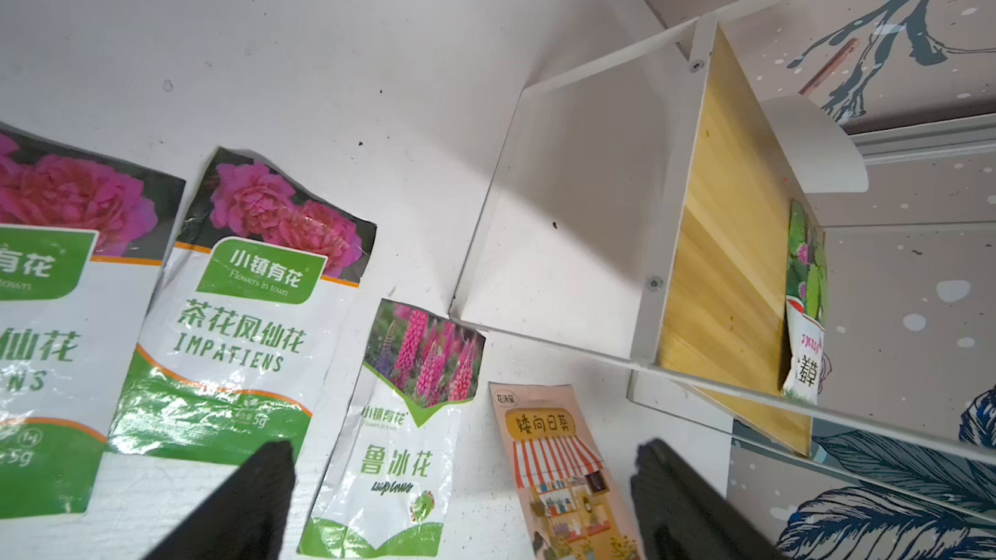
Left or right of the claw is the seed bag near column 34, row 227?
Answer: Left
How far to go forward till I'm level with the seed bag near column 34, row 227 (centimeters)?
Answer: 9.3 cm
